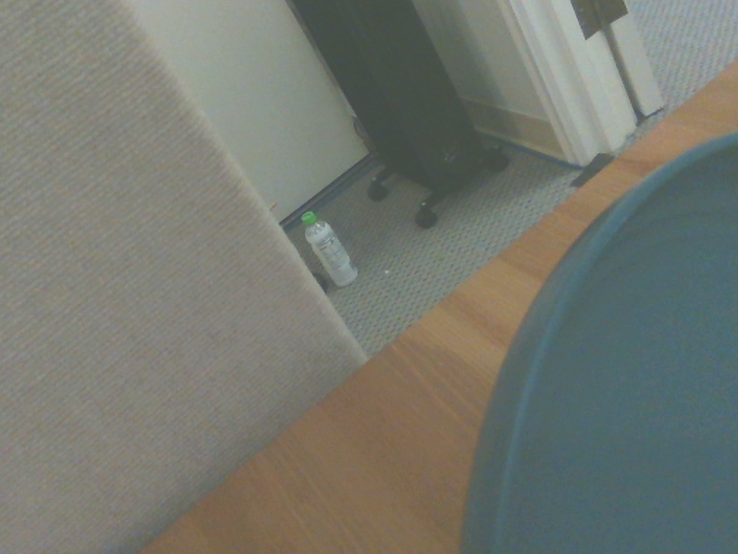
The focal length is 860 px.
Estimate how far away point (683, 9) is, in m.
2.164
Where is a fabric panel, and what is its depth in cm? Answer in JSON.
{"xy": [17, 227], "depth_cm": 44.2}
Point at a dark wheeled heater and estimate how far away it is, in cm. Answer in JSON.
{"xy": [388, 70], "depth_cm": 184.3}
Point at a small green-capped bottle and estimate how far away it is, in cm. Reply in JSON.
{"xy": [328, 249], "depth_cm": 194.4}
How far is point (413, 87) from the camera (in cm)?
187.6
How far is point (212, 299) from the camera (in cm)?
50.0
